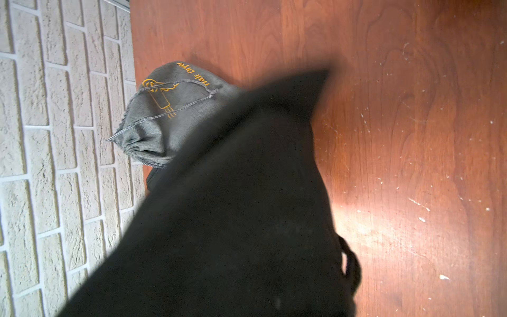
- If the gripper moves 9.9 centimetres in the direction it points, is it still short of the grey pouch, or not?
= Yes
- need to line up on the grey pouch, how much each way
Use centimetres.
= left by 13.1 / up by 0.8
